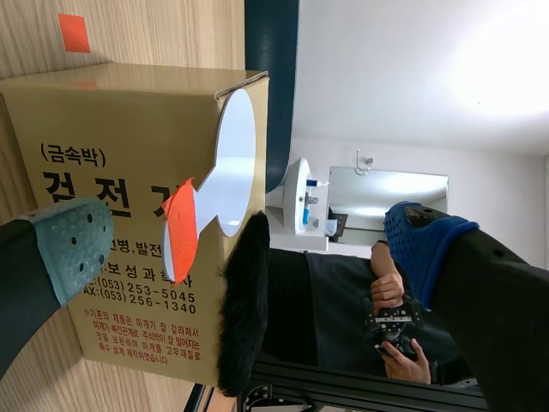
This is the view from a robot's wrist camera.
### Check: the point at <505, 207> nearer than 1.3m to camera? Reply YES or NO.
NO.

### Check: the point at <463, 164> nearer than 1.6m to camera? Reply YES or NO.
NO.

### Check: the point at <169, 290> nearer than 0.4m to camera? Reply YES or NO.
YES.

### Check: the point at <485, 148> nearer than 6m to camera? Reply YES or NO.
YES.

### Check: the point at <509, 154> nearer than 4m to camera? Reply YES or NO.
YES.

